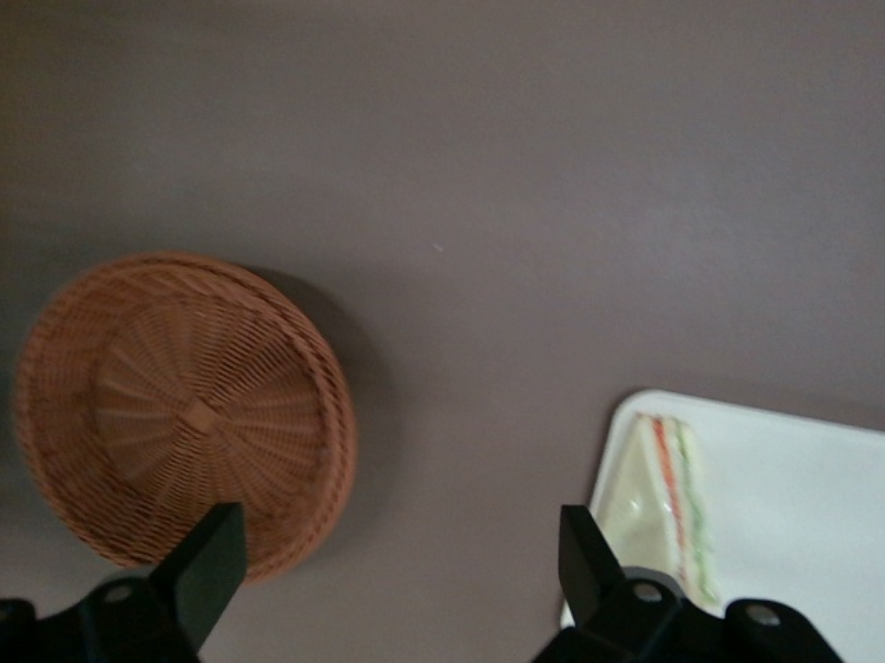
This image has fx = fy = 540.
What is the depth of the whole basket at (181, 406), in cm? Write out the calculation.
Real size: about 28.7 cm
Edge pixels: (16, 393), (354, 434)
Size in pixels = sqrt((354 - 16)^2 + (434 - 393)^2) = 340 px
Depth = focal length * real size / size in pixels = 540 * 28.7 / 340 = 45.6 cm
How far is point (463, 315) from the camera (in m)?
0.458
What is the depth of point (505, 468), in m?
0.483
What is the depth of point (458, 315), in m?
0.458
